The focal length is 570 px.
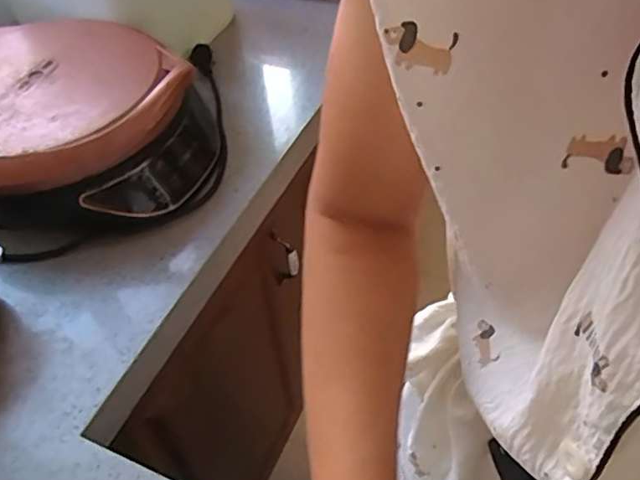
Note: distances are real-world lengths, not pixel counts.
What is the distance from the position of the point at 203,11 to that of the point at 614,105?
84.5 cm

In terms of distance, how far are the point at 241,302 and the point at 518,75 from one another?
702 millimetres

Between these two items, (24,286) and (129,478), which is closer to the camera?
(129,478)

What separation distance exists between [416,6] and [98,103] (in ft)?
1.825

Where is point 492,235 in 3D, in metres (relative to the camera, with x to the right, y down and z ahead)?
(0.076, -0.002, 0.249)

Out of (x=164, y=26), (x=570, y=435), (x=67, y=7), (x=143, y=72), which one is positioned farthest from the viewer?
(x=67, y=7)

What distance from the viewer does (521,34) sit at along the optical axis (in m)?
0.201

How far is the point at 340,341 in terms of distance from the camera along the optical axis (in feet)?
1.090

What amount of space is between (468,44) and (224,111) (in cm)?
68.7

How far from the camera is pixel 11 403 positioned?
1.873ft

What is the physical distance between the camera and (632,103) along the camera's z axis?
0.175 m

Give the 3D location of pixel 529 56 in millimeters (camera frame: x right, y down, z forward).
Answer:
(75, -66, 203)

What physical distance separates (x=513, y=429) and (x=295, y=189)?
0.646 m

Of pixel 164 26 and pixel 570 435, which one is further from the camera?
pixel 164 26

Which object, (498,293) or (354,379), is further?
(354,379)

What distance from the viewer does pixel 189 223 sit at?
2.332 feet

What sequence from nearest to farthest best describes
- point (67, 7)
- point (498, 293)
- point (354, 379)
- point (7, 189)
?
point (498, 293) < point (354, 379) < point (7, 189) < point (67, 7)

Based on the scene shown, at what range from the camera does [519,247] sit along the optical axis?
0.813 feet

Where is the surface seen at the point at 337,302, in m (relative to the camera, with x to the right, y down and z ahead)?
(0.010, 0.037, 0.340)

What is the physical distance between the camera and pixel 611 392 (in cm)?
20.8

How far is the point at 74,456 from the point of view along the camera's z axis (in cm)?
52.7

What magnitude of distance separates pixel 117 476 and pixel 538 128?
0.468 meters

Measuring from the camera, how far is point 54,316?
63.4 cm
